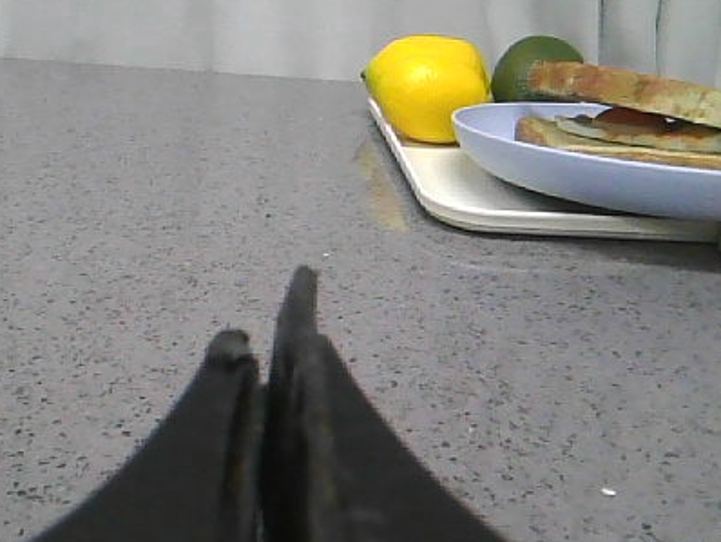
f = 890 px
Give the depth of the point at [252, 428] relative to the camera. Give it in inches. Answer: 3.8
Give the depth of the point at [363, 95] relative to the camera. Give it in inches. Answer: 28.9
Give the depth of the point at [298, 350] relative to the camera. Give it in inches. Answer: 4.2
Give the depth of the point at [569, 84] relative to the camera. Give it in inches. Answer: 19.0
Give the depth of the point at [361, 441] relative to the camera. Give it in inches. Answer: 3.4
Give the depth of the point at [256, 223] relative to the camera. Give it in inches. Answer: 17.7
